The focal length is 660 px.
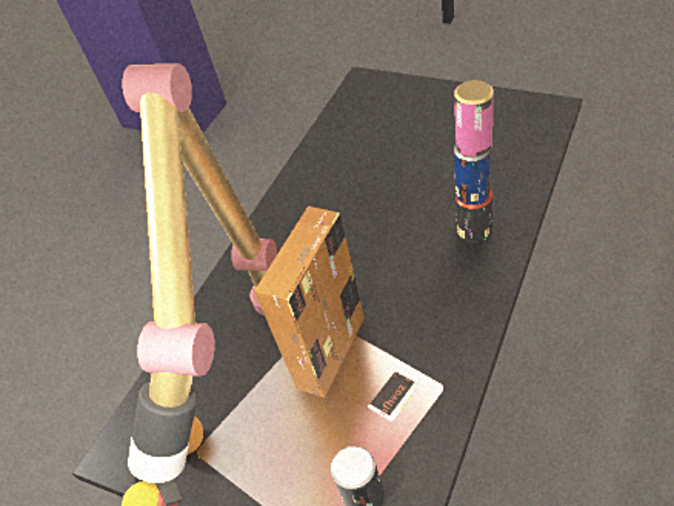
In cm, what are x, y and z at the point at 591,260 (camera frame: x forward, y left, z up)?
(238.4, -94.1, -2.7)

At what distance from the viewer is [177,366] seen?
753 millimetres

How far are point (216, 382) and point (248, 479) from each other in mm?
209

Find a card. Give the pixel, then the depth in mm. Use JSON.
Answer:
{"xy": [393, 396], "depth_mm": 1159}

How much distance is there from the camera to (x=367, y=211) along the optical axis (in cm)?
147.3

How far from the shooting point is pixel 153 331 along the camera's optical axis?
764mm

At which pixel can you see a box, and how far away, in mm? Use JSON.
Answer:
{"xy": [313, 300], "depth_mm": 1044}

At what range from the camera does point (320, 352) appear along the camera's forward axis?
1119 mm

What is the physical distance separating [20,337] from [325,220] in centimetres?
197.3

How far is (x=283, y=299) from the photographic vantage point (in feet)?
3.173

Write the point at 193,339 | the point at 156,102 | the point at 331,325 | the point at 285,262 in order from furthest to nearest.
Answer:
the point at 331,325 → the point at 285,262 → the point at 156,102 → the point at 193,339

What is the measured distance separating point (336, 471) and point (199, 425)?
296mm

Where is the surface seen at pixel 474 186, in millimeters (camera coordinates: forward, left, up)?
(1238, -260, 125)

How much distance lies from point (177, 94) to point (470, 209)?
2.064 feet

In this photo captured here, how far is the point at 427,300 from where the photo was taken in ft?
4.215

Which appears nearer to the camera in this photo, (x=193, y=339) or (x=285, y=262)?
(x=193, y=339)

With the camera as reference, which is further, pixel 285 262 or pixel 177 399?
pixel 285 262

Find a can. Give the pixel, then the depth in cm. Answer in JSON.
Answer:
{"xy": [471, 177], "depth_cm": 122.1}

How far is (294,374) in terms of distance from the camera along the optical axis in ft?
3.794

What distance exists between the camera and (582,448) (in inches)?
76.03
